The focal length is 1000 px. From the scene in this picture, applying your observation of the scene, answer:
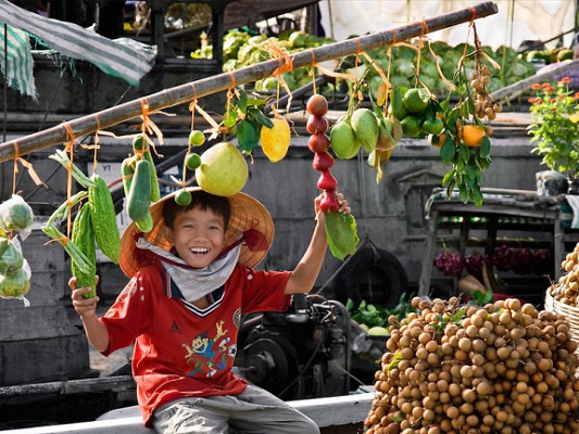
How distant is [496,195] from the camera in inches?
301

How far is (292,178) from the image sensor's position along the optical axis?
31.9 feet

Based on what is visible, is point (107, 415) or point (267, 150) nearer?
point (267, 150)

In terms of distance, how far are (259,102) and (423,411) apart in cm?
109

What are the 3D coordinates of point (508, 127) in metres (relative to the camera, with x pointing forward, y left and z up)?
(10.28, -2.25, 0.92)

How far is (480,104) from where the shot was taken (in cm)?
351

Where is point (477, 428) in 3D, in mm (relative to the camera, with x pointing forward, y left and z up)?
(3060, -573, -644)

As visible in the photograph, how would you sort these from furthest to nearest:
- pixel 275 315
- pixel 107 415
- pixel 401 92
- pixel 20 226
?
1. pixel 275 315
2. pixel 107 415
3. pixel 401 92
4. pixel 20 226

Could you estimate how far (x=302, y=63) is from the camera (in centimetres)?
310

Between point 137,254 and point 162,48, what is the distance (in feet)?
19.0

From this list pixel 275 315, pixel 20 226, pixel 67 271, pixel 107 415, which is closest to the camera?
pixel 20 226

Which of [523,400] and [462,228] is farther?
[462,228]

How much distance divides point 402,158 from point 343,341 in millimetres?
4065

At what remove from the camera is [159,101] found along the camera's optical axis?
2.94 meters

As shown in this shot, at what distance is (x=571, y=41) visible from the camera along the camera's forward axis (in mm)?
15197

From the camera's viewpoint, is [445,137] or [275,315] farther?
[275,315]

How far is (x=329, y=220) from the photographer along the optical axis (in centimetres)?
340

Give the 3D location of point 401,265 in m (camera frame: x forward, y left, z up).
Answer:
(9.86, -1.10, -0.47)

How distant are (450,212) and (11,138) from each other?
3842 millimetres

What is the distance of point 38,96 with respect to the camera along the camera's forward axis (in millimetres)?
9094

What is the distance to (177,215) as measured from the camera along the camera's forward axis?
3864mm

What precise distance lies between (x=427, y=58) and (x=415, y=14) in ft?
8.56

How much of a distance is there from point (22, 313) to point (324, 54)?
13.0ft
